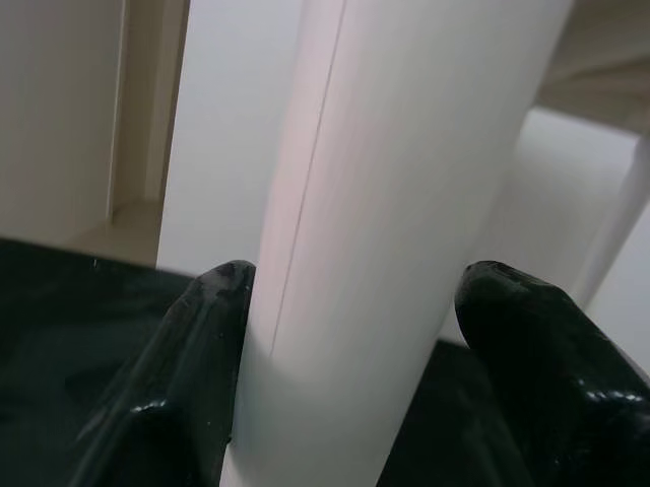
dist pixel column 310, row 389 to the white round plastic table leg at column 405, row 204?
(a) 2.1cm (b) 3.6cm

(b)

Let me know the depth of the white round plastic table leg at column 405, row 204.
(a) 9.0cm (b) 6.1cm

(b)

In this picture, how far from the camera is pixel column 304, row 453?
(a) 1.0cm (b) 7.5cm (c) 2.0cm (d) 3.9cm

(b)

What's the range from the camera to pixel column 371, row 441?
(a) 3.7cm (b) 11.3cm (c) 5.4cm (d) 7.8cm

(d)

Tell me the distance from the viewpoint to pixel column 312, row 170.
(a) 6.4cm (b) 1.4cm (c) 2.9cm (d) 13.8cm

(a)

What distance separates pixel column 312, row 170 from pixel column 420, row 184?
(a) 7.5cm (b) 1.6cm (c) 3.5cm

(b)

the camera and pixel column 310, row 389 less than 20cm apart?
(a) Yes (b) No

(a)

